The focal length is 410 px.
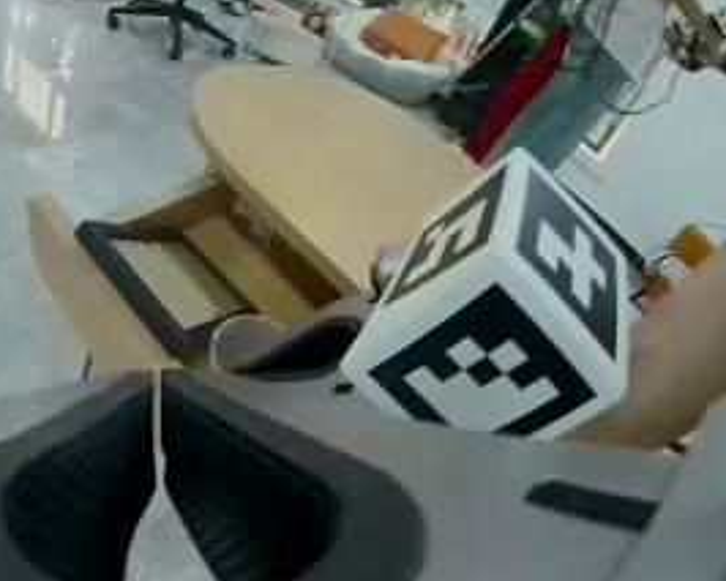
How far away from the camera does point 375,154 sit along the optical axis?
0.513m

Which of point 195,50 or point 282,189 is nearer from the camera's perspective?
point 282,189

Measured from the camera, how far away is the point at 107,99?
98.1cm

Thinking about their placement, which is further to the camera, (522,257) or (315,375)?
(315,375)

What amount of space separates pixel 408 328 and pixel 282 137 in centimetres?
33.4

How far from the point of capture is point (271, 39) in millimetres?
1834

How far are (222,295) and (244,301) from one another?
32 mm

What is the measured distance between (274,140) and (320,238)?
139 mm

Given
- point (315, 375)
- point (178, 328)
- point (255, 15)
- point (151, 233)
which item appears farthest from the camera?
point (255, 15)

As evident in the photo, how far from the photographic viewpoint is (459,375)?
5.46 inches

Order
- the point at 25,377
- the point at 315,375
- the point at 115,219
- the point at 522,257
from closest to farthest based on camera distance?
the point at 522,257 → the point at 315,375 → the point at 115,219 → the point at 25,377

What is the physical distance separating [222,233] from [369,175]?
17.3cm

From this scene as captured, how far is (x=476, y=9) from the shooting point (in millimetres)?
2936

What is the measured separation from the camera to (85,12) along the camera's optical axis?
1.275 metres

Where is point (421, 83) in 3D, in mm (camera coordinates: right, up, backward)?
(454, 1276, -2603)

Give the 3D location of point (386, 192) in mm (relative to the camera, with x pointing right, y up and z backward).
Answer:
(28, 102, -457)

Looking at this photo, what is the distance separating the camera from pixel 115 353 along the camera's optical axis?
9.64 inches

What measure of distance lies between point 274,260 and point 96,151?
28.79 inches

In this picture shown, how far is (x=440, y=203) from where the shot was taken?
1.713ft

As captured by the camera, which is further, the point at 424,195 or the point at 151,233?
the point at 424,195

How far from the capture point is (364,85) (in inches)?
99.64

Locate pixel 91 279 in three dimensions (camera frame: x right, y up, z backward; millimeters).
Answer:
(-169, 0, -228)

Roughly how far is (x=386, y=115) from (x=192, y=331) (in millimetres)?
518
